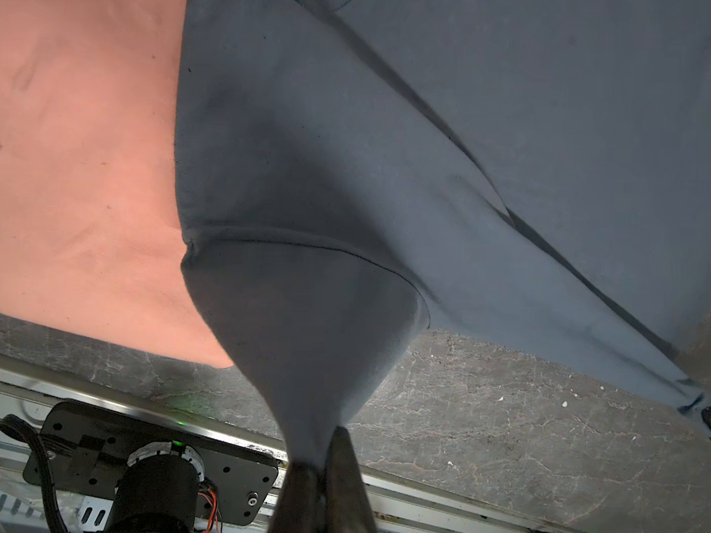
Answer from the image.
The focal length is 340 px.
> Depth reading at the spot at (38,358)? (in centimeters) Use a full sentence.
The depth of the spot at (38,358) is 23.6 cm.
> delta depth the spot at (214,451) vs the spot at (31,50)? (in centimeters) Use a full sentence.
Subtracting the depth of the spot at (31,50) from that of the spot at (214,451) gives 15.3 cm.
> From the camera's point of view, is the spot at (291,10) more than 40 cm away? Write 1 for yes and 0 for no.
0
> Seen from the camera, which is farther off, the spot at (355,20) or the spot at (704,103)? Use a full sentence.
In terms of distance to the camera, between the spot at (355,20) and the spot at (704,103) the larger belongs to the spot at (704,103).
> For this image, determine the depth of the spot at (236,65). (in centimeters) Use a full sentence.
Measured from the camera, the spot at (236,65) is 18.5 cm away.
